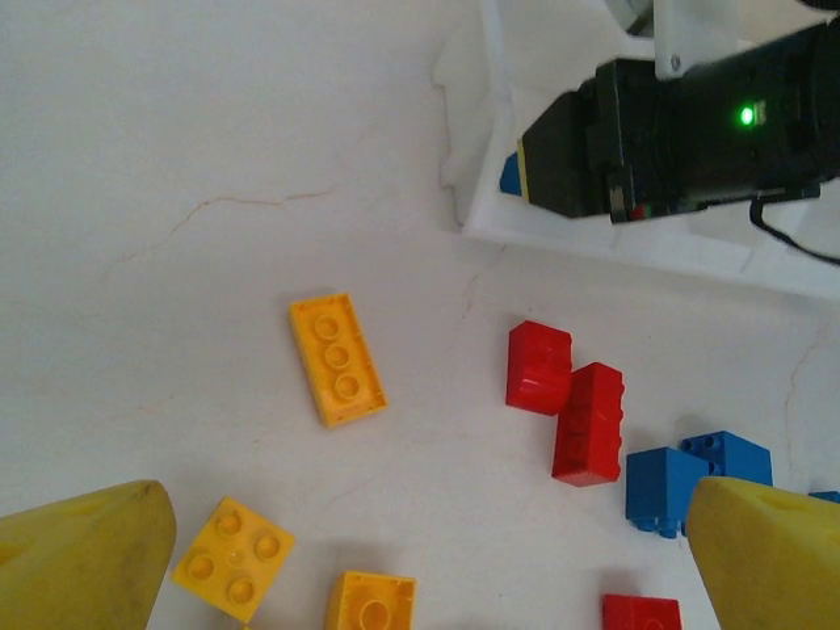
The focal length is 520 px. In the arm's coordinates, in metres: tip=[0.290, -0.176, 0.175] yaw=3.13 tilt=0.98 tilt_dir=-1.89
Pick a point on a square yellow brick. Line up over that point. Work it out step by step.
Square yellow brick: pixel (234, 558)
Where the gripper would land: (298, 540)
Error right in the picture ≈ -0.022 m
Error up in the picture ≈ -0.006 m
Picture right, in the arm's axes = (cos(yaw), sin(yaw)) = (cos(3.13), sin(3.13)) = (-1.000, 0.012)
Picture up, in the arm's axes = (-sin(yaw), cos(yaw)) = (-0.012, -1.000)
Move = error right × picture right + error up × picture up = -0.022 × (-1.000, 0.012) + (-0.006) × (-0.012, -1.000) = (0.022, 0.006) m
Goal = tip + move = (0.290, -0.176) + (0.022, 0.006) = (0.312, -0.170) m
Distance to move = √(0.022² + 0.006²) = 0.023 m
Lined up before moving (within 0.02 m)? 0.023 ≥ 0.02, so no
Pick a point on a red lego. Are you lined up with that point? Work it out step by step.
Red lego: pixel (538, 348)
Where the gripper would land: (298, 540)
Error right in the picture ≈ 0.129 m
Error up in the picture ≈ 0.103 m
Picture right, in the arm's axes = (cos(yaw), sin(yaw)) = (cos(3.13), sin(3.13)) = (-1.000, 0.012)
Picture up, in the arm's axes = (-sin(yaw), cos(yaw)) = (-0.012, -1.000)
Move = error right × picture right + error up × picture up = 0.129 × (-1.000, 0.012) + 0.103 × (-0.012, -1.000) = (-0.130, -0.101) m
Goal = tip + move = (0.290, -0.176) + (-0.130, -0.101) = (0.160, -0.277) m
Distance to move = √((-0.130)² + (-0.101)²) = 0.165 m
Lined up (within 0.02 m)? 0.165 ≥ 0.02, so no
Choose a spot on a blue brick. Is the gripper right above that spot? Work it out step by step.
Blue brick: pixel (663, 475)
Where the gripper would land: (298, 540)
Error right in the picture ≈ 0.198 m
Error up in the picture ≈ 0.034 m
Picture right, in the arm's axes = (cos(yaw), sin(yaw)) = (cos(3.13), sin(3.13)) = (-1.000, 0.012)
Picture up, in the arm's axes = (-sin(yaw), cos(yaw)) = (-0.012, -1.000)
Move = error right × picture right + error up × picture up = 0.198 × (-1.000, 0.012) + 0.034 × (-0.012, -1.000) = (-0.198, -0.032) m
Goal = tip + move = (0.290, -0.176) + (-0.198, -0.032) = (0.092, -0.208) m
Distance to move = √((-0.198)² + (-0.032)²) = 0.201 m
Lined up (within 0.02 m)? 0.201 ≥ 0.02, so no
